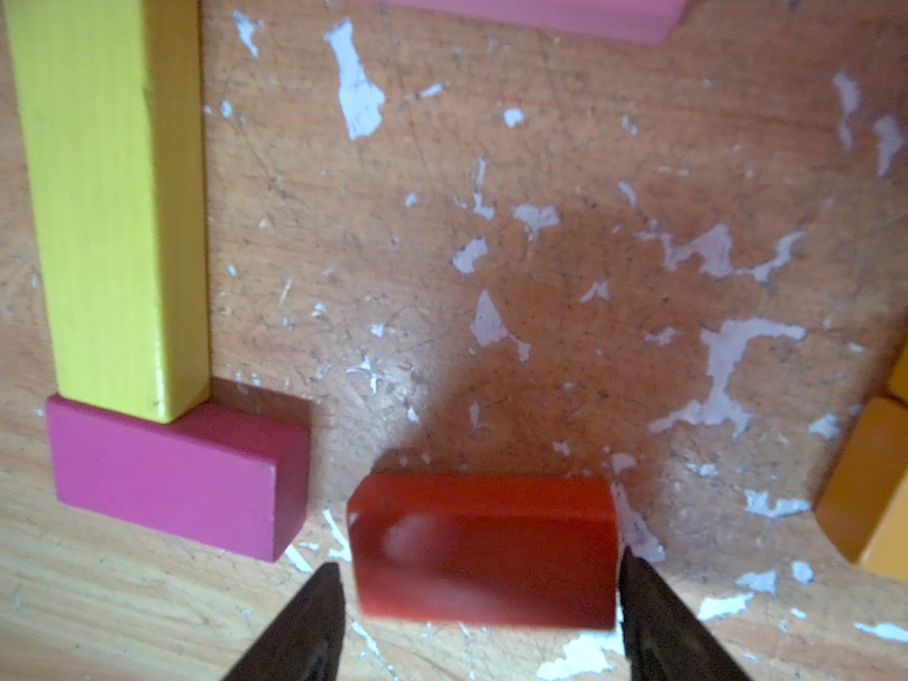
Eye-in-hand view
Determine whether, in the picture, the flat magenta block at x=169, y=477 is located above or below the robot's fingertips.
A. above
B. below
A.
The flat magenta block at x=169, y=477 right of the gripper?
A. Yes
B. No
B.
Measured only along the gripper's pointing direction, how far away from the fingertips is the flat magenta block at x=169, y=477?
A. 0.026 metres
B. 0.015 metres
B.
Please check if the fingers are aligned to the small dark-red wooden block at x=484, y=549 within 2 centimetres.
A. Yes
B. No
A.
